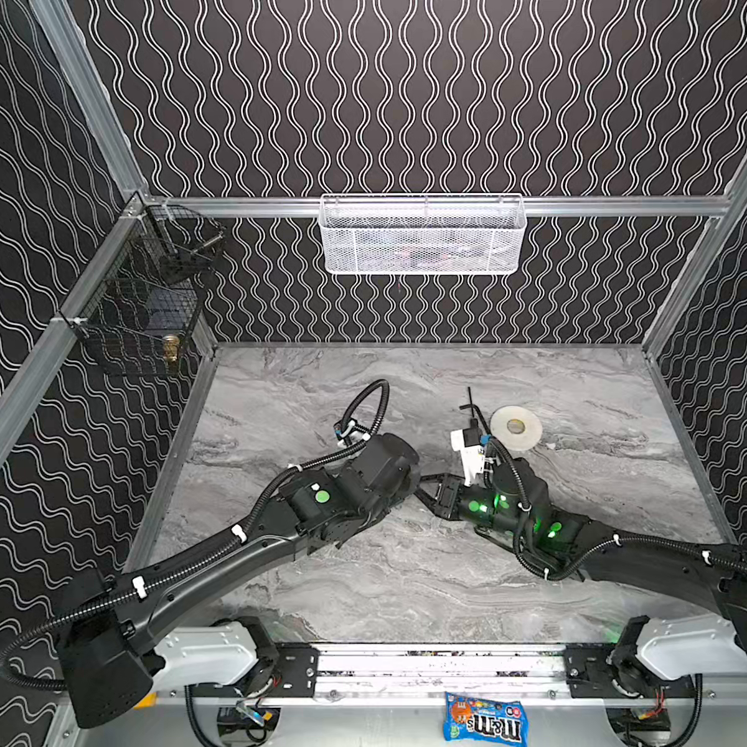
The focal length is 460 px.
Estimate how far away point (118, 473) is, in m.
0.88
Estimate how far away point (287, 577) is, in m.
0.86
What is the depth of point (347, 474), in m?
0.57
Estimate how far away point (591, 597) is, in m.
0.83
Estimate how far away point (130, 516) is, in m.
0.93
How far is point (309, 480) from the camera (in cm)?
53.4
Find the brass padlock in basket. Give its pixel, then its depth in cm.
(171, 342), 82.4 cm
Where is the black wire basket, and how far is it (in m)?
(139, 311), 0.951 m
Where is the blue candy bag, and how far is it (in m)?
(465, 718), 0.700 m
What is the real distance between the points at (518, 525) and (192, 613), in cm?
40.1
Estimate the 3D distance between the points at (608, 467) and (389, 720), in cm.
64.4
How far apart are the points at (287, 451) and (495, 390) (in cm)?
50.8
